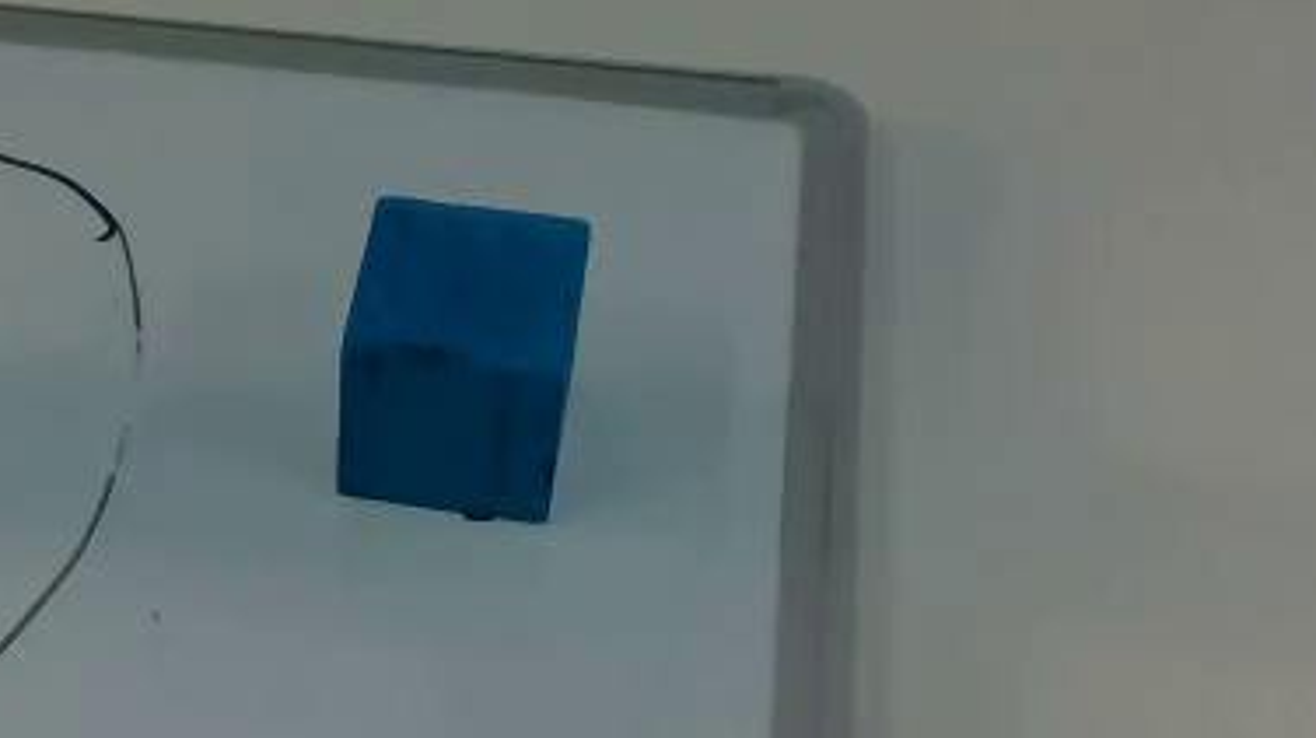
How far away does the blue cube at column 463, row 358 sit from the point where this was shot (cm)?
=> About 45.5 centimeters.
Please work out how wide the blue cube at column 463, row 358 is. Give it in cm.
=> About 5.0 centimeters.
